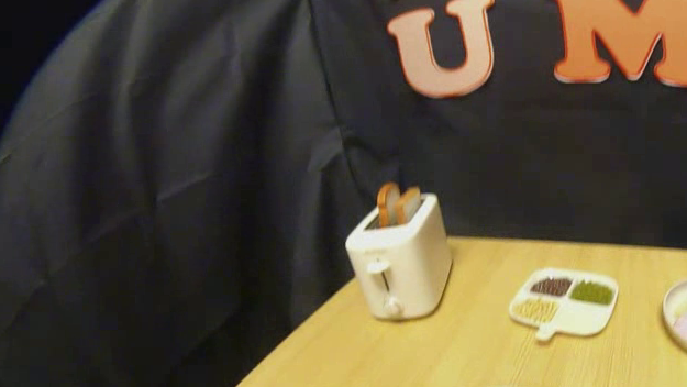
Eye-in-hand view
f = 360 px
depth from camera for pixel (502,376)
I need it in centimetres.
Depth: 36.6 cm.

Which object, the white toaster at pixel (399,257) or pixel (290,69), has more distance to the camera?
The more distant is pixel (290,69).

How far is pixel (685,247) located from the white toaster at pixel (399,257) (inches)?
They're about 24.0 in apart.

